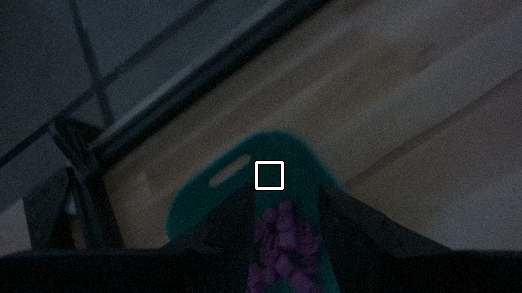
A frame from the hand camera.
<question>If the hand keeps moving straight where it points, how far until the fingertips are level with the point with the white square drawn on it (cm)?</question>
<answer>8.4 cm</answer>
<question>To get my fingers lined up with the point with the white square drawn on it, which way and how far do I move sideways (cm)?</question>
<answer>0.6 cm to the left</answer>
